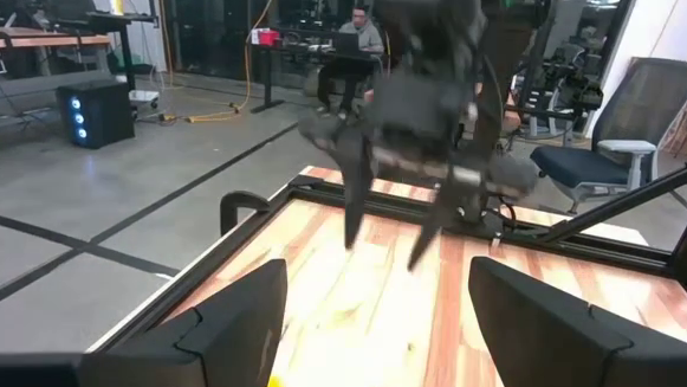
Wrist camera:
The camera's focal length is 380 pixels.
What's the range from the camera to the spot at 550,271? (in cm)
64.4

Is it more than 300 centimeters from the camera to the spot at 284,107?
Yep

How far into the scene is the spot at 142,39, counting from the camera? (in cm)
445.5

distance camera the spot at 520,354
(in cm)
8.0

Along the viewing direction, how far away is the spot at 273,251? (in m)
0.639

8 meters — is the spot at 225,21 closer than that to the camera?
Yep

